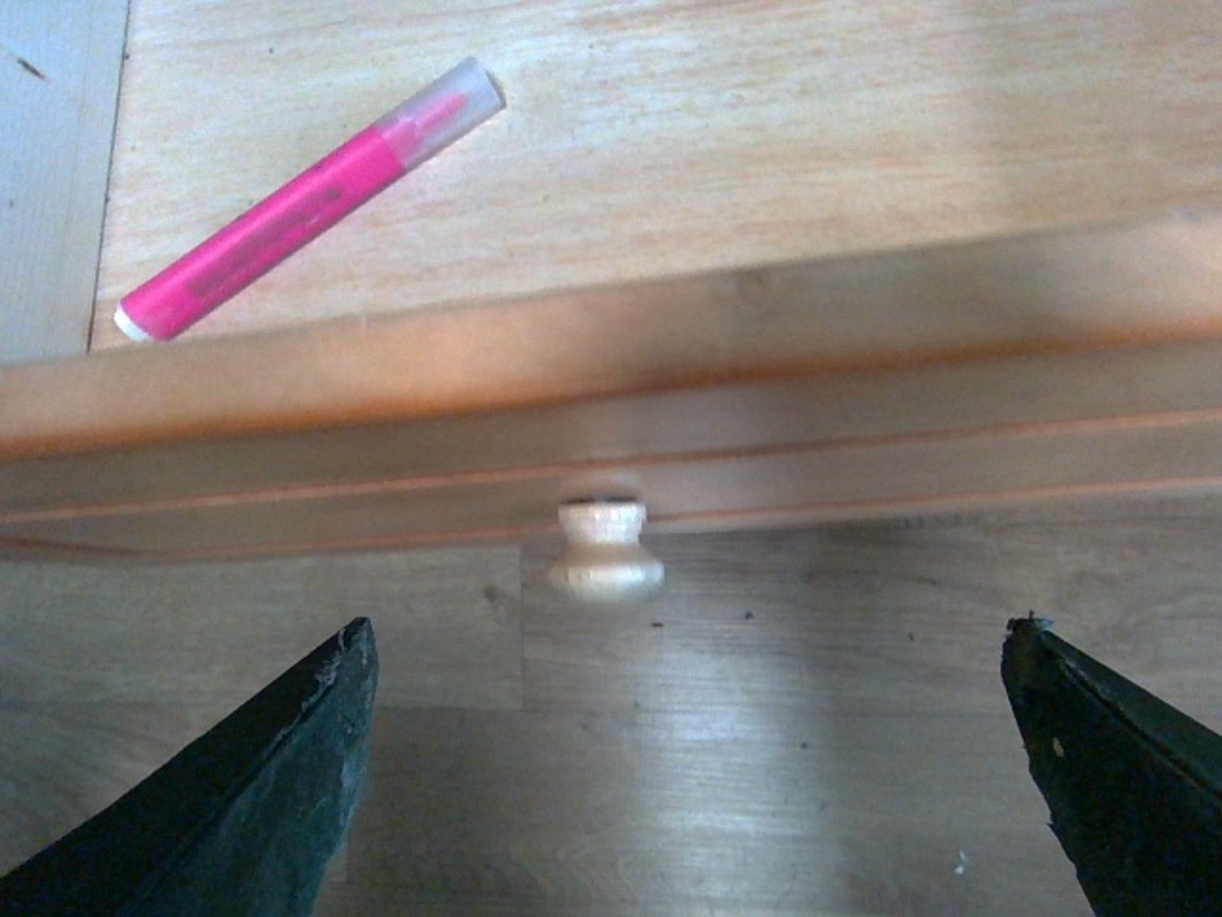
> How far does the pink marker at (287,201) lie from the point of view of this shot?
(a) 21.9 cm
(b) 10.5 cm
a
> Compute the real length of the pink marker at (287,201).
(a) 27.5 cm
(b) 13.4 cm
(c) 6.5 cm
b
